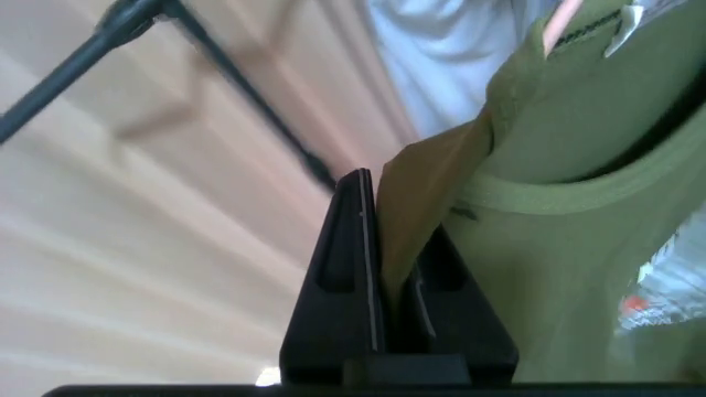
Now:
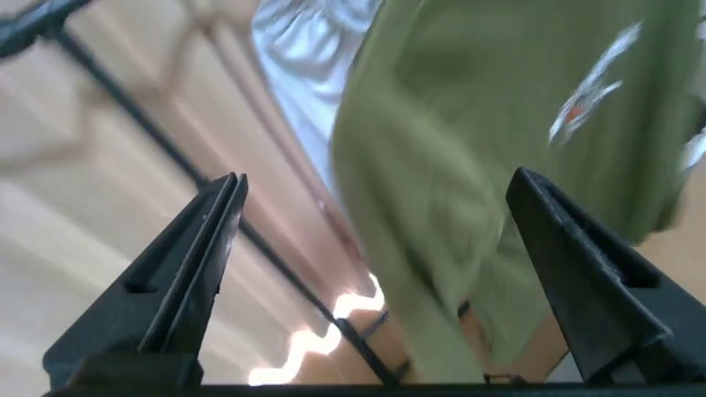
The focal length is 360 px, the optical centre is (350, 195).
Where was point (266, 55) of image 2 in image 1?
[378, 11]
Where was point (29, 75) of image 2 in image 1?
[147, 40]
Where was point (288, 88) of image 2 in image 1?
[399, 49]
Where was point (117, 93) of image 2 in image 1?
[227, 66]
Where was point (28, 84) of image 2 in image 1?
[146, 49]
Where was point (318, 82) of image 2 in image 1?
[433, 39]
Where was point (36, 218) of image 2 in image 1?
[157, 178]
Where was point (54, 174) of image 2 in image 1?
[170, 137]
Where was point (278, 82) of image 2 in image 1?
[387, 39]
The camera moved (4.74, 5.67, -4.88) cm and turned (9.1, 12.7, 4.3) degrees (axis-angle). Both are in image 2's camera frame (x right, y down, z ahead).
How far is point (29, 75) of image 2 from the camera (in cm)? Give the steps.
Same point in image 1: (147, 40)
Lens distortion: small
With the camera's turn undone = (147, 40) rotated by (-9.1, -12.7, -4.3) degrees = (30, 104)
Disparity in y = 104 - 75 = 29 px
Pixels from centre = 104 - 195 = -91 px
Depth = (focal length × move down - pixels from centre × move ahead) / disparity = (360 × 5.67 - (-91) × (-4.88)) / 29 = (2041.2 - 444.08) / 29 = 1597.12 / 29 = 55.1 cm
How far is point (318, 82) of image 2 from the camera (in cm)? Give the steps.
Same point in image 1: (433, 39)
Lens distortion: small
With the camera's turn undone = (433, 39) rotated by (-9.1, -12.7, -4.3) degrees = (341, 103)
Disparity in x = 341 - 318 = 23 px
Pixels from centre = 341 - 350 = -9 px
Depth = (focal length × move right - pixels from centre × move ahead) / disparity = (360 × 4.74 - (-9) × (-4.88)) / 23 = (1706.4 - 43.92) / 23 = 1662.48 / 23 = 72.3 cm
